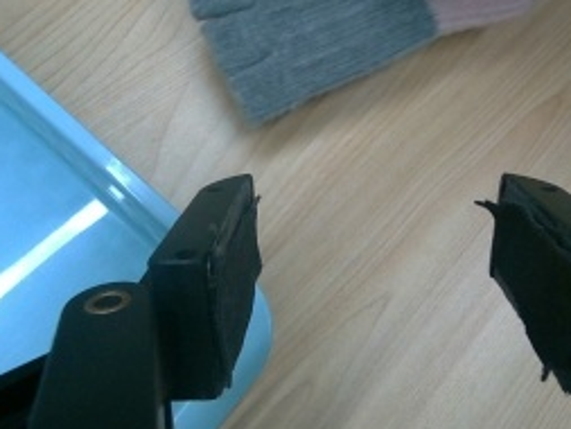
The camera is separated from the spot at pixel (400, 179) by 0.226 meters.
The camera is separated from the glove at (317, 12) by 0.217 meters.
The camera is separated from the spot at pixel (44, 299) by 0.207 meters.
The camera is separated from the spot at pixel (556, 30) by 0.253 meters.
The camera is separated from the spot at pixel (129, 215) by 0.211 meters.
